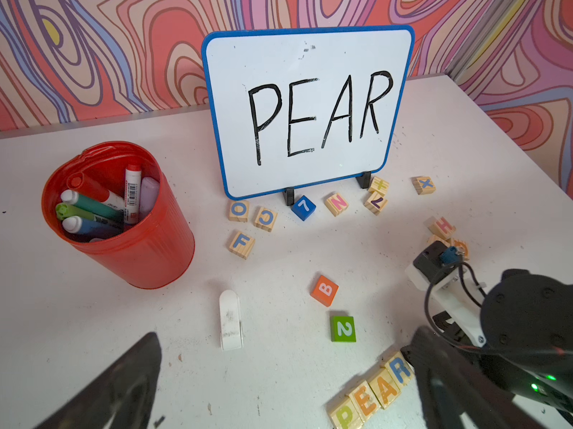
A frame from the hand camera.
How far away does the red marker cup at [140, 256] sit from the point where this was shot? 9 inches
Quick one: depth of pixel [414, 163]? 20 inches
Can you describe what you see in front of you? A white table holds a red cup of markers, a small blue-edged whiteboard with handwriting on it, and a scattering of little letter and number blocks. Behind the table is a surface with a swirling pink, orange and purple pattern. Some dark equipment with cables is visible at the right.
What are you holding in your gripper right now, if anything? Nothing, the gripper is open.
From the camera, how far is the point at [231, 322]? 11 inches
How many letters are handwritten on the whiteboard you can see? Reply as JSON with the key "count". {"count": 4}
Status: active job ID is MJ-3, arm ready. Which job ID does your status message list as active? The active job ID is MJ-3.
